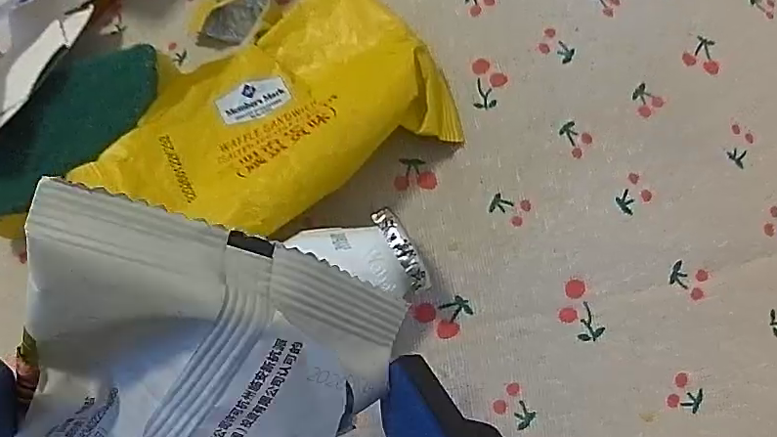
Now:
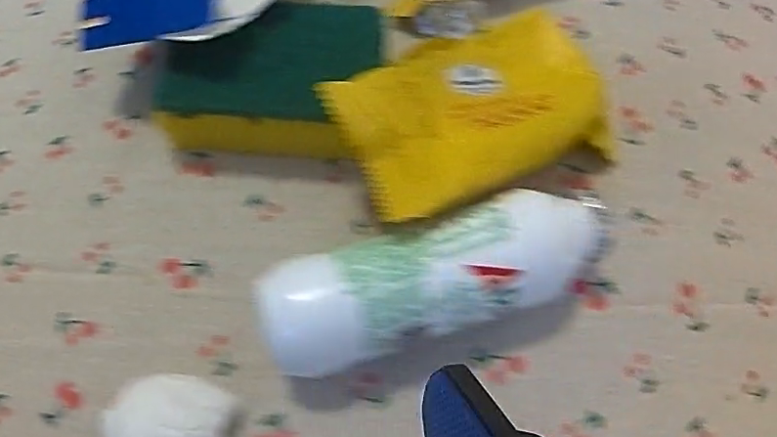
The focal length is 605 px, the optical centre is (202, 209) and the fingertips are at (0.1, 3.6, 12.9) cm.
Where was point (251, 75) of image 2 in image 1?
[34, 164]
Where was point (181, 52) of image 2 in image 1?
out of view
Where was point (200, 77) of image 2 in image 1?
out of view
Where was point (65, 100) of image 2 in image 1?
out of view
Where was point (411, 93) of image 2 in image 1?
[167, 149]
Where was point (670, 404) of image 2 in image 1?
out of view
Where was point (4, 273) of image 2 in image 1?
out of view
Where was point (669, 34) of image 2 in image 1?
out of view
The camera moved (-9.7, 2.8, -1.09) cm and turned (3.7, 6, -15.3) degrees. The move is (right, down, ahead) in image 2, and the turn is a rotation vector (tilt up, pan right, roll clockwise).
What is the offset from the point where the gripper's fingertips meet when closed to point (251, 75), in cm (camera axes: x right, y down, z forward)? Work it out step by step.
Same point in image 1: (34, 164)
Lens distortion: small
Corrected for the turn = (34, 164) rotated by (-3.7, -6, 15.3) degrees = (-21, 149)
Shift in x = -21 - 251 = -272 px
Pixels from centre = -21 - 202 = -223 px
Depth = (focal length * move right - pixels from centre * move ahead) / shift = (605 * (-9.7) - (-223) * (-1.09)) / (-272) = (-5868.5 - 243.07) / (-272) = -6111.57 / (-272) = 22.5 cm
Right of the camera = (x - centre x) * depth / focal length = (251 - 202) * 22.5 / 605 = 1.8 cm
Down from the camera = (y - centre y) * depth / focal length = (75 - 209) * 22.5 / 605 = -5.0 cm
Offset = (right, down, depth) - fingertips = (1.8, -5.0, 22.5) - (0.1, 3.6, 12.9) = (1.7, -8.6, 9.6) cm
Is that point where the fingertips would close? no
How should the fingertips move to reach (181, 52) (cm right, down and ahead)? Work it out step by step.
Same point in image 1: out of view, so can't triangulate
Depth ~ 23.4 cm
Right of the camera ~ -0.9 cm
Down from the camera ~ -6.2 cm
Offset = (right, down, depth) - fingertips = (-0.9, -6.2, 23.4) - (0.1, 3.6, 12.9) = (-1.0, -9.8, 10.5) cm
Is that point where the fingertips would close? no
